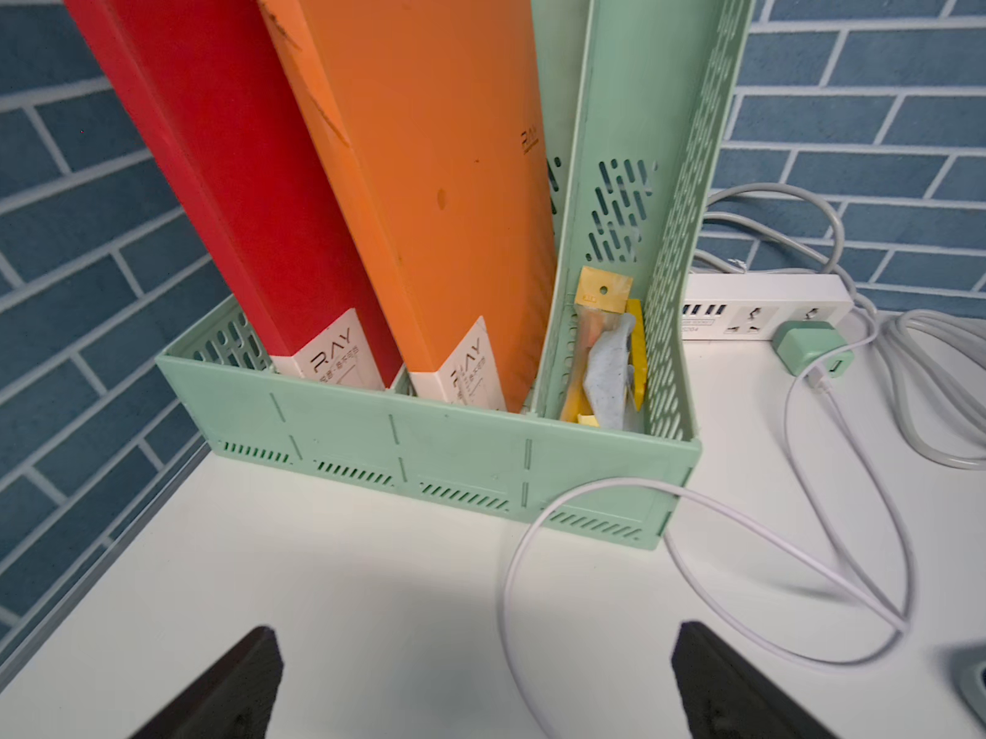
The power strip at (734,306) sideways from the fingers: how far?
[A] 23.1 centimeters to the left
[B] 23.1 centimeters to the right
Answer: B
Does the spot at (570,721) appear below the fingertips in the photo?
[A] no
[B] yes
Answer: B
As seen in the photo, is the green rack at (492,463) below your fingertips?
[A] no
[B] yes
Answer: A
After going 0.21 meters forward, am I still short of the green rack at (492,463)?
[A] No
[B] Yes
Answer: A
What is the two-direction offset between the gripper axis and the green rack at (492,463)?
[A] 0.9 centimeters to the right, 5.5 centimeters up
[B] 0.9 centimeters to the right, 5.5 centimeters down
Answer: B
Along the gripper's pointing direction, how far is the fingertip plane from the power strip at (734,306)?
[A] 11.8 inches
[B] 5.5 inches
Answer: A
